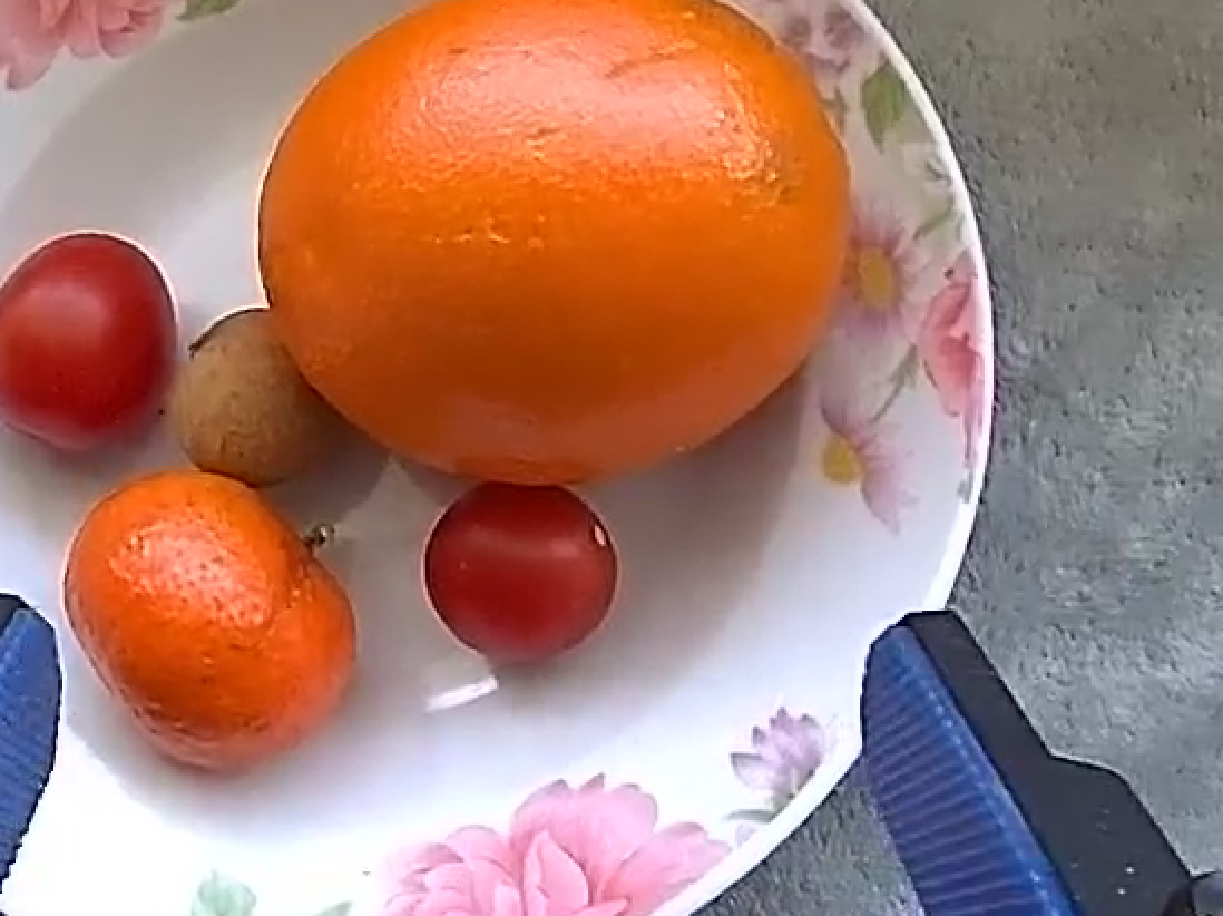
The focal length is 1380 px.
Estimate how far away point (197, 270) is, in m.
0.22
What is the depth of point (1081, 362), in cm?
18.9
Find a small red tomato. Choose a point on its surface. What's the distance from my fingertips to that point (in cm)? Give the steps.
Where the fingertips would meet: pixel (458, 649), depth: about 12.9 cm
Small red tomato: pixel (76, 344), depth: about 19.4 cm
Ahead = object depth - fingertip depth = 19.4 - 12.9 = 6.5 cm
Right of the fingertips: about -5.5 cm
Down from the fingertips: about -2.6 cm
Distance = sqrt(ahead^2 + right^2 + down^2) = sqrt(6.5^2 + (-5.5)^2 + (-2.6)^2) = 8.9 cm
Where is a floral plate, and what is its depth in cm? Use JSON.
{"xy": [471, 836], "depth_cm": 16.7}
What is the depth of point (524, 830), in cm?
16.5
